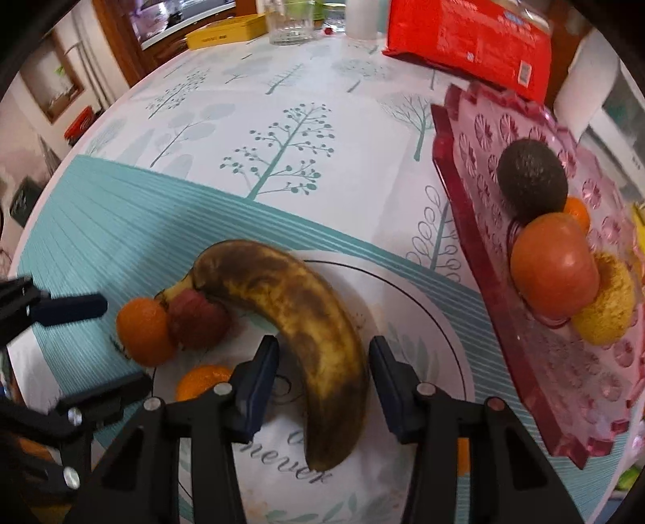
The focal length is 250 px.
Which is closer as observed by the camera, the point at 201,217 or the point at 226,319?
the point at 226,319

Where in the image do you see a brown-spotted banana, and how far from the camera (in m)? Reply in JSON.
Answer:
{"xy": [322, 334], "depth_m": 0.101}

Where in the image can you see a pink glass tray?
(476, 225)

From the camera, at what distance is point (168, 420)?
59 mm

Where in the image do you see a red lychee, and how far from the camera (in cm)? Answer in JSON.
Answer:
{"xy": [200, 318], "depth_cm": 10.6}

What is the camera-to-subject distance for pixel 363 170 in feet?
0.544

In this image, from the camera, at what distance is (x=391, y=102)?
19.9 centimetres

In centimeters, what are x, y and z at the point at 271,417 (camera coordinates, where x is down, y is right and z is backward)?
(7.6, -2.8, -11.6)

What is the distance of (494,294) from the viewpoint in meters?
0.066

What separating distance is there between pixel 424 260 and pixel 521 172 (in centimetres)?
9.0

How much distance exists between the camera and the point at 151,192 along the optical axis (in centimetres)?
16.6

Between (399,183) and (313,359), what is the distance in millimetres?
134

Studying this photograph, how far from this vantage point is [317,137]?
0.584 feet

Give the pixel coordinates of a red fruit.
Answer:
(554,262)

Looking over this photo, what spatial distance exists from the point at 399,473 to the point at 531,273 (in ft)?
0.459

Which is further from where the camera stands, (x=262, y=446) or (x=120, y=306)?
(x=120, y=306)

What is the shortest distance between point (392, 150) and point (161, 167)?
0.675 feet

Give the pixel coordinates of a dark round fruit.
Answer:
[531, 181]

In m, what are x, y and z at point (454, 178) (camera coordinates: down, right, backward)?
(-0.037, 0.050, -0.079)

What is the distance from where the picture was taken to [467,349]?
12.5 centimetres

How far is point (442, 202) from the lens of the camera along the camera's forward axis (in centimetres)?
15.8

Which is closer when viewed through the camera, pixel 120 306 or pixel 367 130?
pixel 120 306

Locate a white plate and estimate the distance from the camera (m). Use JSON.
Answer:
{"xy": [419, 298], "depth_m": 0.136}
